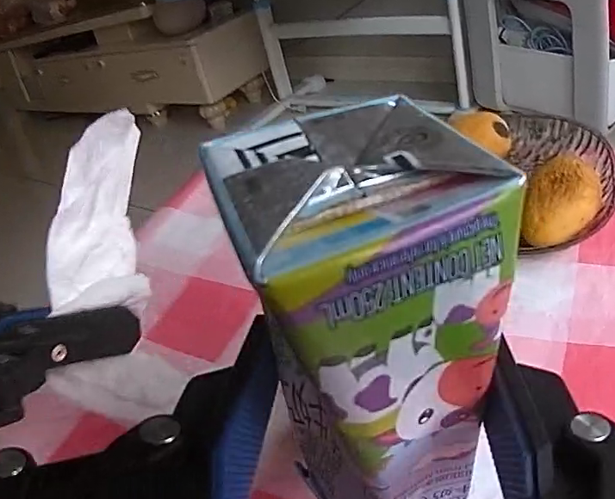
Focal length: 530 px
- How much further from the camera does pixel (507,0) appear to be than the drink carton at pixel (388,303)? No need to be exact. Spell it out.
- Ninety-five centimetres.
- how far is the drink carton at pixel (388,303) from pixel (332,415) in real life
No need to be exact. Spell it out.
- Three centimetres.
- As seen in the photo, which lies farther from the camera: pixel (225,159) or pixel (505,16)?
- Pixel (505,16).
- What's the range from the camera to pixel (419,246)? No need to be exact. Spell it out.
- Seven centimetres.
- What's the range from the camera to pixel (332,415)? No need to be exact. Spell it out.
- Nine centimetres.
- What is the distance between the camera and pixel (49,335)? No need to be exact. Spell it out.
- Sixteen centimetres.
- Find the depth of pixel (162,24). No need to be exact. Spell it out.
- One hundred forty-nine centimetres.
